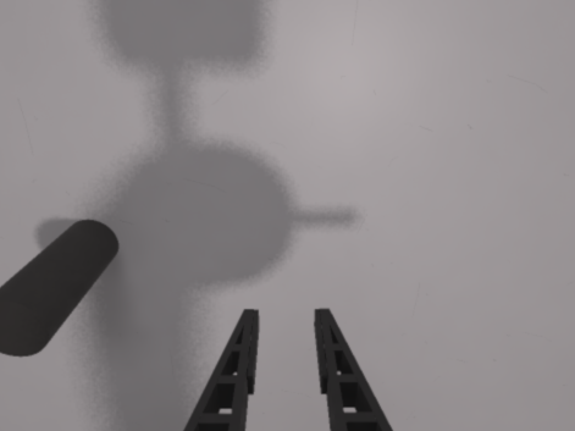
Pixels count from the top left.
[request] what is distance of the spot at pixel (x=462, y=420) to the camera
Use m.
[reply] Looks like 0.257 m.
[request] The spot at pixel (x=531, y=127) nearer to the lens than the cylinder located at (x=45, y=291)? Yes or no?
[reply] No.
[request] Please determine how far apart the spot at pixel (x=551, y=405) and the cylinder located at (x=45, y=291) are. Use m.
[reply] Somewhere around 0.314 m.
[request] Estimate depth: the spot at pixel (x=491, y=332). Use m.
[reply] Approximately 0.223 m.
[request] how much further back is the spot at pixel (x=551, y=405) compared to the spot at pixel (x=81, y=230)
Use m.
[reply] My estimate is 0.078 m.
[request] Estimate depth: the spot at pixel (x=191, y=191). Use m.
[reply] Maybe 0.180 m.
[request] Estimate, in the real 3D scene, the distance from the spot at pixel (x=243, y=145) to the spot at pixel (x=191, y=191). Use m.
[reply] About 0.035 m apart.
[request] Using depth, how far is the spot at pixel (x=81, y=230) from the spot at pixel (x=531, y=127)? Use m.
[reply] They're about 0.219 m apart.
